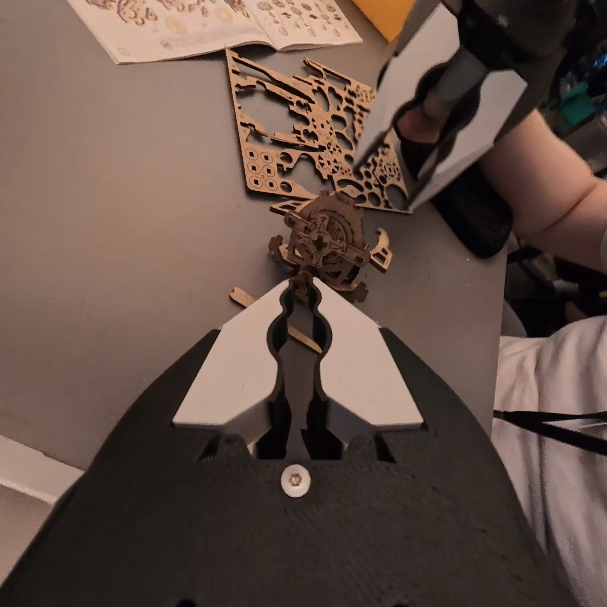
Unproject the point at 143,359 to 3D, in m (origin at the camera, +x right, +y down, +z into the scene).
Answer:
(-0.084, 0.029, 0.135)

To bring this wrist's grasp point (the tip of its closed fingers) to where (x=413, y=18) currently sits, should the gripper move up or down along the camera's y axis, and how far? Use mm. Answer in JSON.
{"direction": "up", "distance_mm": 154}

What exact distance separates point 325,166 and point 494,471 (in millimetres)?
238

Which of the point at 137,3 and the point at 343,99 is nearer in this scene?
the point at 137,3

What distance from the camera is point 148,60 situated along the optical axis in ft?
0.60

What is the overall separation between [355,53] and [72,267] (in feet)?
1.26

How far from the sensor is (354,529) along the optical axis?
0.04m

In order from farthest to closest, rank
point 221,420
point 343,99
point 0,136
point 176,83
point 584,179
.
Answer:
point 584,179, point 343,99, point 176,83, point 0,136, point 221,420

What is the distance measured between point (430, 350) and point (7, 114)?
32.4 cm

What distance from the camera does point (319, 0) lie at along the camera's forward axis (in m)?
0.30

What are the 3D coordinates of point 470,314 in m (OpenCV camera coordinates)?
(0.180, 0.012, 0.275)

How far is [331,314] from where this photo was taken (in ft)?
0.34

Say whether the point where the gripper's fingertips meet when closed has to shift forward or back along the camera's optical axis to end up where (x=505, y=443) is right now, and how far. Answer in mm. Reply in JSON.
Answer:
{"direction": "forward", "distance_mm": 125}

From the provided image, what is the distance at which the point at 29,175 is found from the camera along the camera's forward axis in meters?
0.13

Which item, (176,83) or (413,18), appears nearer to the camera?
(413,18)

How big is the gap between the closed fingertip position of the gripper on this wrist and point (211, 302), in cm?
5.8

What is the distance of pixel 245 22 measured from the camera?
0.738 ft

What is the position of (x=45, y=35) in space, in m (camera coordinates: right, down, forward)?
(-0.158, -0.164, 0.156)

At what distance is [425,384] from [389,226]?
0.21 meters

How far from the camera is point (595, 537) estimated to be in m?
0.21

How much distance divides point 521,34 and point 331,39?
22.5 cm

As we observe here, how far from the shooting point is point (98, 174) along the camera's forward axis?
5.86 inches

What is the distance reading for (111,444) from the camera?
0.198 feet

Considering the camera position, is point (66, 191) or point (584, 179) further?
point (584, 179)

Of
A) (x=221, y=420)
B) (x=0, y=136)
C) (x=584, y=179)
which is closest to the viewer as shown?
(x=221, y=420)

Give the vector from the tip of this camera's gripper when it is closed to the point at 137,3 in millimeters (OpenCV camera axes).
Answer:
(-123, -209, 37)

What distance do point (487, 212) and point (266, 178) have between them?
0.28 meters
